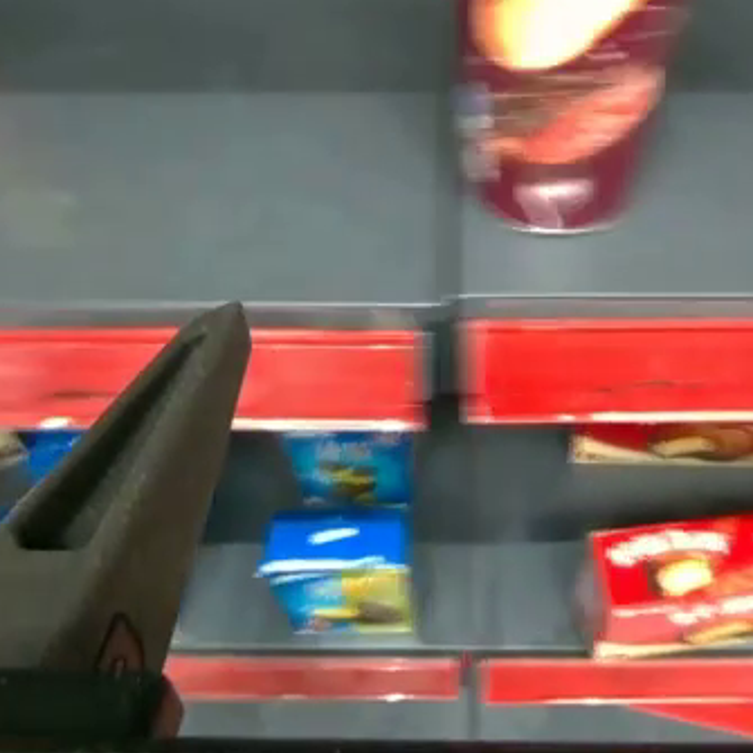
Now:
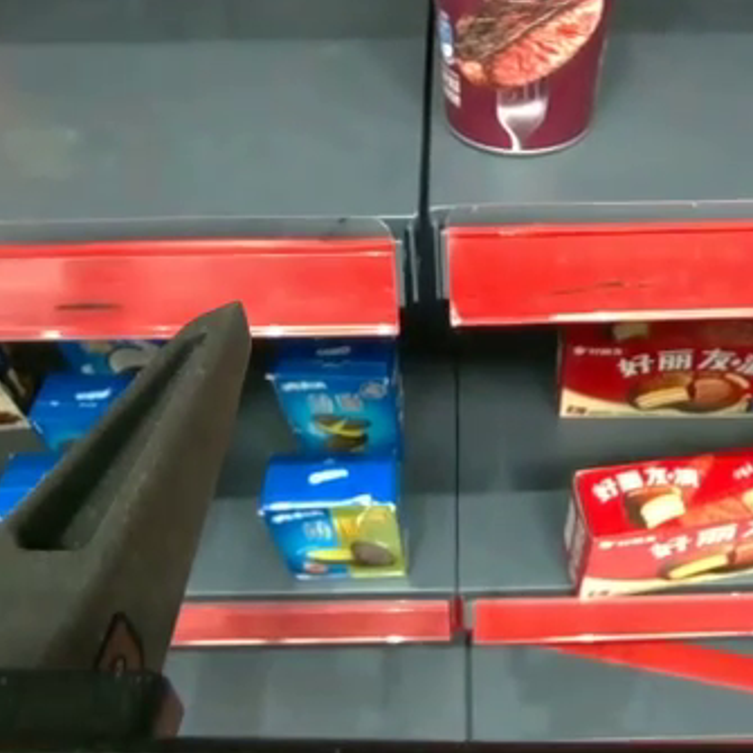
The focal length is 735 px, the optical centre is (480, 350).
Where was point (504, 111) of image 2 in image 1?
[541, 189]
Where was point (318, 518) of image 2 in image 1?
[322, 578]
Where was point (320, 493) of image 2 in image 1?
[325, 552]
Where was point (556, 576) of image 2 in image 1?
[569, 636]
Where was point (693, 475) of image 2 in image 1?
[717, 540]
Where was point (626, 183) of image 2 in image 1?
[666, 271]
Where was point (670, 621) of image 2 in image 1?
[690, 686]
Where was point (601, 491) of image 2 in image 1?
[618, 556]
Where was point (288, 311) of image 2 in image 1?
[293, 404]
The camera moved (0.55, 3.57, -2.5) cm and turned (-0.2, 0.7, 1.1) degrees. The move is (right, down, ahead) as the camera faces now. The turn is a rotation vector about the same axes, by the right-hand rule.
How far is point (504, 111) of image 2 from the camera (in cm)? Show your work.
In image 1: (541, 189)
Lens distortion: small
With the camera's turn undone = (541, 189) rotated by (0.2, -0.7, -1.1) degrees = (529, 185)
Parallax in y = 185 - 111 = 74 px
Pixels from centre = 185 - 350 = -165 px
Depth = (focal length · move down - pixels from centre · move ahead) / parallax = (735 · 3.57 - (-165) · (-2.5)) / 74 = (2623.95 - 412.5) / 74 = 2211.45 / 74 = 29.9 cm
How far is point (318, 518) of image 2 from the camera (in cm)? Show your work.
In image 1: (322, 578)
Lens distortion: small
With the camera's turn undone = (322, 578) rotated by (0.2, -0.7, -1.1) degrees = (317, 579)
Parallax in y = 579 - 518 = 61 px
Pixels from centre = 579 - 350 = 229 px
Depth = (focal length · move down - pixels from centre · move ahead) / parallax = (735 · 3.57 - 229 · (-2.5)) / 61 = (2623.95 - (-572.5)) / 61 = 3196.45 / 61 = 52.4 cm
